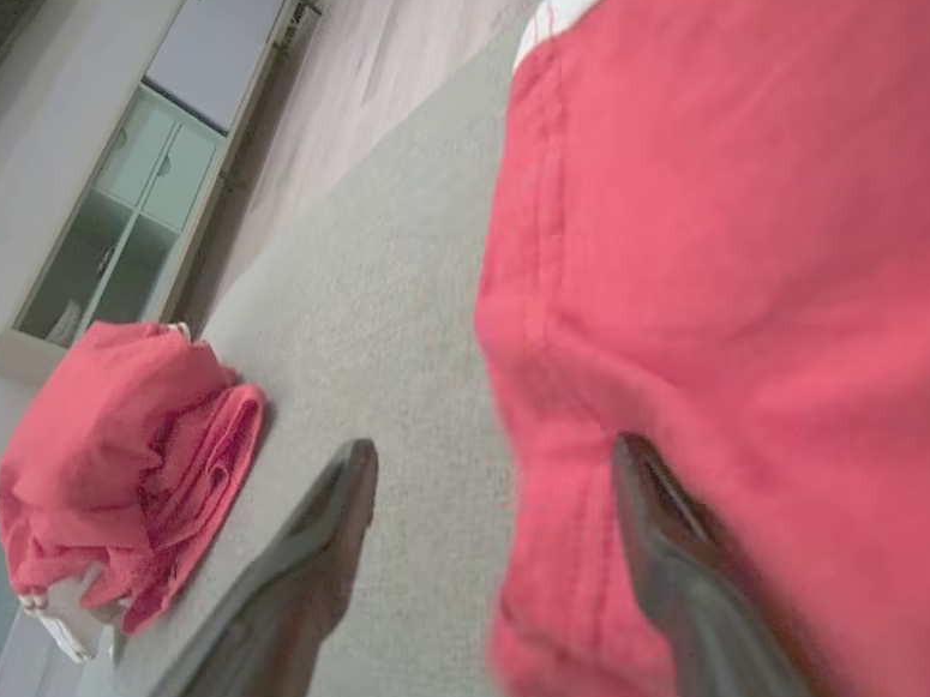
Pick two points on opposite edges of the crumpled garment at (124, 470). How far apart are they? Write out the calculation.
Physical span: about 18.0 cm
Endpoints: (31, 611), (208, 345)
Apparent span = sqrt((208 - 31)^2 + (611 - 345)^2) = 320 px
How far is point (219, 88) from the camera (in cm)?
218.1
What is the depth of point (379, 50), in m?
1.754
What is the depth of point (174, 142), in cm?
204.9
